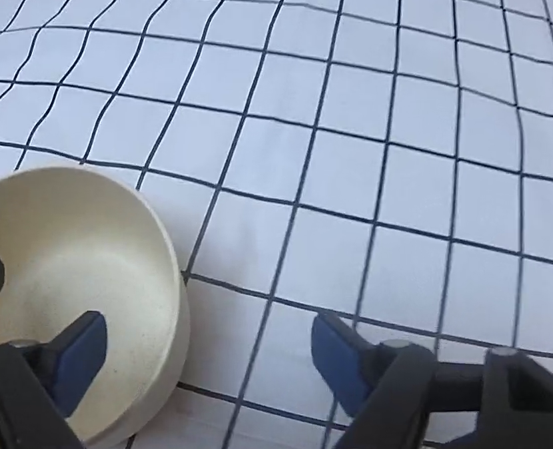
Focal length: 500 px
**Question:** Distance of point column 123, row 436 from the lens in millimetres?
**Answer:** Approx. 153 millimeters.

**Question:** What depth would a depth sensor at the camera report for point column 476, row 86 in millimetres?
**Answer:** Approx. 265 millimeters.

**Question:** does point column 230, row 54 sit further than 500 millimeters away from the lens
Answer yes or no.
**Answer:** No.

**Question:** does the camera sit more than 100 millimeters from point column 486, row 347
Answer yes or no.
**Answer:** Yes.

